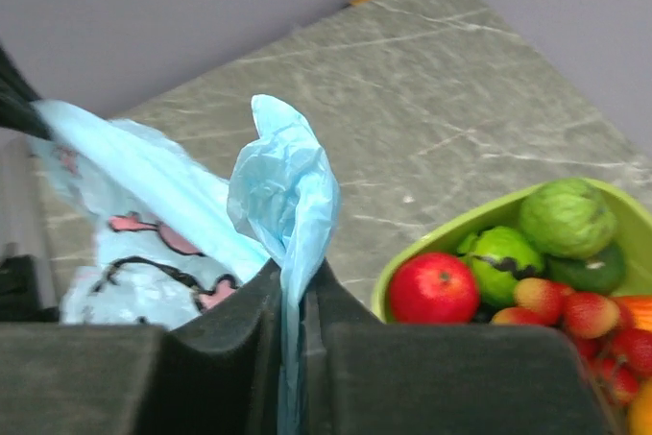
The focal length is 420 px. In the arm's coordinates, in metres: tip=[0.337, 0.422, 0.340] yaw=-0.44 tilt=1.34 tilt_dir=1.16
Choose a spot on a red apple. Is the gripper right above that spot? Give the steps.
Red apple: at (434, 296)
Going straight down, the gripper lands at: (299, 254)
Gap right in the picture ≈ 0.076 m
Gap up in the picture ≈ 0.037 m, ignoring height (the point only appears below the landing spot because of the viewpoint)
Picture right, in the arm's axes = (cos(yaw), sin(yaw)) = (cos(-0.44), sin(-0.44)) = (0.905, -0.426)
Picture up, in the arm's axes = (-sin(yaw), cos(yaw)) = (0.426, 0.905)
Move = gap right × picture right + gap up × picture up = 0.076 × (0.905, -0.426) + 0.037 × (0.426, 0.905) = (0.085, 0.001) m
Goal = tip + move = (0.337, 0.422) + (0.085, 0.001) = (0.422, 0.423) m
Length of the move = √(0.085² + 0.001²) = 0.085 m
Lined up (within 0.02 m)? 0.085 ≥ 0.02, so no
